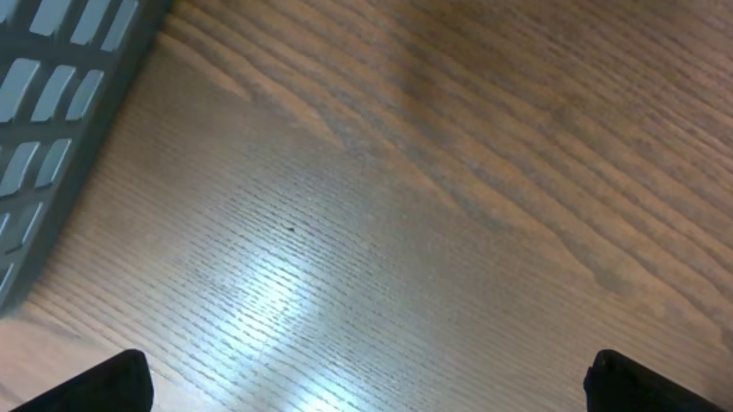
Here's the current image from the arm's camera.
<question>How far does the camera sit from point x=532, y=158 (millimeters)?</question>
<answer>249 millimeters</answer>
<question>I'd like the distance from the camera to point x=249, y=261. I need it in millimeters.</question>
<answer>266 millimeters</answer>
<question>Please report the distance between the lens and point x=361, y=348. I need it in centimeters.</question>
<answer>26.9 centimeters</answer>
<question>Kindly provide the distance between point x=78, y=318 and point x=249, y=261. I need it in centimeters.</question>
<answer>11.8 centimeters</answer>
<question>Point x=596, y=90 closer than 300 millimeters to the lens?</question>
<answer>yep</answer>
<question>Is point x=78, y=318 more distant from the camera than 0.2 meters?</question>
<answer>yep</answer>
